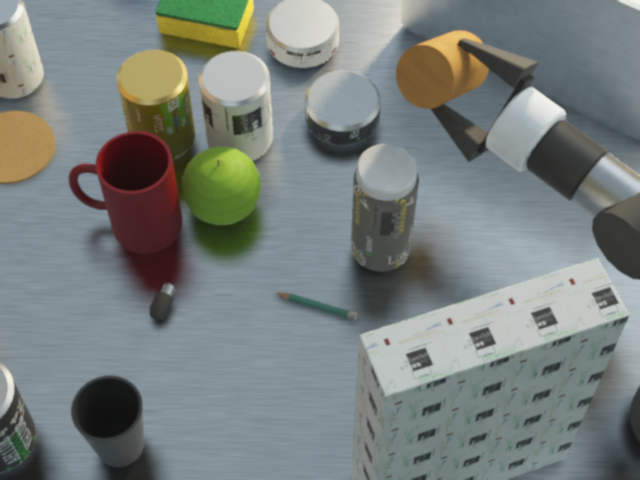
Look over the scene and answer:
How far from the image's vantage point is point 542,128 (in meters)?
1.133

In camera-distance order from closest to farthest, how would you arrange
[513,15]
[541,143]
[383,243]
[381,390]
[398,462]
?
1. [381,390]
2. [398,462]
3. [541,143]
4. [383,243]
5. [513,15]

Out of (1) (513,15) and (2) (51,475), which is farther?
(1) (513,15)

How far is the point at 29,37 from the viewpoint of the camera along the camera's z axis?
1362 mm

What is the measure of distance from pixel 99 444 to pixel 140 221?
24.8 cm

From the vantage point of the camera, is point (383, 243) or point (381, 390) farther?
point (383, 243)

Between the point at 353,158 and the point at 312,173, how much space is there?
0.050 m

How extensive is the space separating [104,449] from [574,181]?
0.495 metres

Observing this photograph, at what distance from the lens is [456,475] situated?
1.112m

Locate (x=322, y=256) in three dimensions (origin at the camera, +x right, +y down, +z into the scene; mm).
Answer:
(3, 17, 1306)

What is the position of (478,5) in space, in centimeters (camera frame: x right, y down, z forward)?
(17.3, -25.6, 134.9)

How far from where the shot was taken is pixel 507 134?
114.4 centimetres

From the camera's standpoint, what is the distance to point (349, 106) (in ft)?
4.481

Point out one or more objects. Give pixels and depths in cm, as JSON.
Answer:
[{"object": "can", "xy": [302, 32], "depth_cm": 142.2}, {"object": "jar", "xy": [383, 207], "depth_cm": 118.5}]

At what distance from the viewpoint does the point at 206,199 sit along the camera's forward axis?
1.270m

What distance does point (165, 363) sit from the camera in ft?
4.070

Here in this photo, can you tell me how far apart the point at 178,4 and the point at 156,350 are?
433 mm

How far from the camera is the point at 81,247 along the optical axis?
51.64 inches
